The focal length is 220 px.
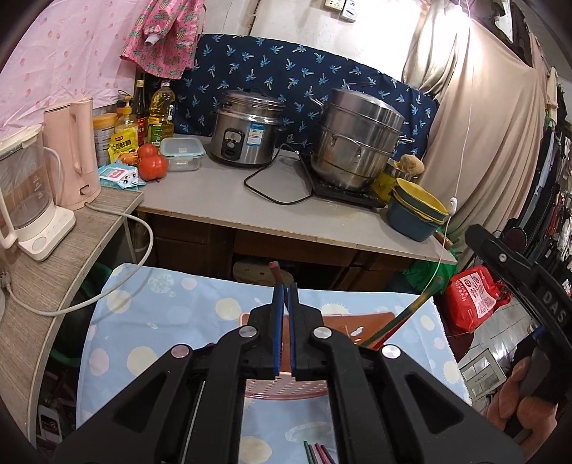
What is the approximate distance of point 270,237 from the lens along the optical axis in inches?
25.36

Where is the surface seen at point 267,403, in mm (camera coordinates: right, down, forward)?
(-26, 239, 237)

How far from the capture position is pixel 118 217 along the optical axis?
14.04 inches

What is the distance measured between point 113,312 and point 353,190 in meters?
0.75

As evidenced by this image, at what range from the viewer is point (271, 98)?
2.147 ft

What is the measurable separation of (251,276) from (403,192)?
27.88 inches

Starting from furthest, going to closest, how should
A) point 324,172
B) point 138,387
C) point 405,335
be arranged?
point 324,172
point 405,335
point 138,387

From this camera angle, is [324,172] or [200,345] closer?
[200,345]

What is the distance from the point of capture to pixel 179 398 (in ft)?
0.15

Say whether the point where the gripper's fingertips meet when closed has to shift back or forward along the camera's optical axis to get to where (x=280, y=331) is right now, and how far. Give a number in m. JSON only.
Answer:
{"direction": "back", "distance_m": 0.049}

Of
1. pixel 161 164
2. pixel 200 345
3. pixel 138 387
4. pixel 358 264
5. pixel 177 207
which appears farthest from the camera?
pixel 358 264

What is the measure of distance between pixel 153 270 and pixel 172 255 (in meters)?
0.36

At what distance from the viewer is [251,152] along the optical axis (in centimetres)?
70.3

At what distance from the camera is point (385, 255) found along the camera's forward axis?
0.76 m

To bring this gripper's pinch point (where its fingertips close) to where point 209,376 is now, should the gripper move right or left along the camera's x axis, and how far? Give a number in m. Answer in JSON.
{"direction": "left", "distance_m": 0.023}

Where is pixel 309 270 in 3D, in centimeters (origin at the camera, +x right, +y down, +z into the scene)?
(11.0, 18.2, 102.0)

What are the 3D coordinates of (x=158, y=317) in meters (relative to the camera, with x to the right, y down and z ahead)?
(-0.207, 0.140, 0.294)

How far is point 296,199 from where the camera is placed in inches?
26.01

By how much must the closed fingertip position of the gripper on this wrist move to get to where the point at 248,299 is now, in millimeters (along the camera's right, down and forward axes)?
(-67, 88, 249)

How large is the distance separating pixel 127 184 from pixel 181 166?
0.20 meters

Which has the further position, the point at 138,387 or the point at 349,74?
the point at 349,74

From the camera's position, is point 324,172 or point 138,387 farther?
point 324,172

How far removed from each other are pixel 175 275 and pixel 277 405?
0.29 metres

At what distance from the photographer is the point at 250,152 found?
699 mm

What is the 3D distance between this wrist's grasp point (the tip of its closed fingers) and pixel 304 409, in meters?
0.24

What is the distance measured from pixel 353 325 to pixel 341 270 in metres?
0.62

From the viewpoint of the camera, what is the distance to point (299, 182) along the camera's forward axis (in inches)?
30.49
